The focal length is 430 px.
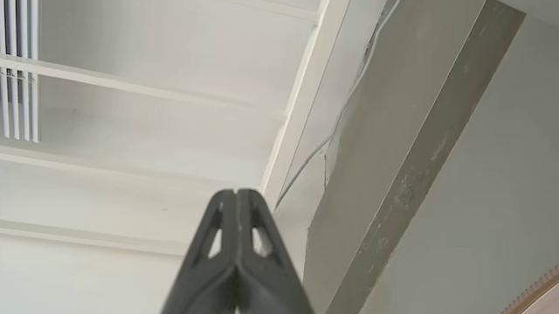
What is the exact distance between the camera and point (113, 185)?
3.271ft

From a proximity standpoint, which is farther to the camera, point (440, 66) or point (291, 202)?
point (291, 202)

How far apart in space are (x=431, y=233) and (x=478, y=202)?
0.111 metres

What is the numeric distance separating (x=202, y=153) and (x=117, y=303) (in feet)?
1.395

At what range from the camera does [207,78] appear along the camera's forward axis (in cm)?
102.1

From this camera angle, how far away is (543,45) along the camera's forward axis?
0.624 m

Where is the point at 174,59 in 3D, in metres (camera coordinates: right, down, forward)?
(-0.244, -0.228, 0.984)

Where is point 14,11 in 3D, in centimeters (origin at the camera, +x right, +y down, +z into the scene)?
(-45.1, -25.1, 68.1)

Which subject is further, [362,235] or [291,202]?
[291,202]

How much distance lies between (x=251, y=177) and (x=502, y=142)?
634 millimetres

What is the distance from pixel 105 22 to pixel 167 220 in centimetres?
48.3

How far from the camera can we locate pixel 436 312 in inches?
28.78

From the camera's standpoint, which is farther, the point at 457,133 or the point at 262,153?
the point at 262,153

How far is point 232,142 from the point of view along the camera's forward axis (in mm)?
1110

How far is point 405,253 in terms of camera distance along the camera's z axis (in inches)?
32.87

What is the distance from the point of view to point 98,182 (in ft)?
3.233

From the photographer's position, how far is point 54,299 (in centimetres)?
89.6

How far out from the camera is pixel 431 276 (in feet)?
2.474

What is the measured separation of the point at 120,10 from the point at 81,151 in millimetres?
361

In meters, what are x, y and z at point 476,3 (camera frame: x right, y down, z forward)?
(0.285, -0.224, 0.663)

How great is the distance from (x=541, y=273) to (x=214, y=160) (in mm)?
757
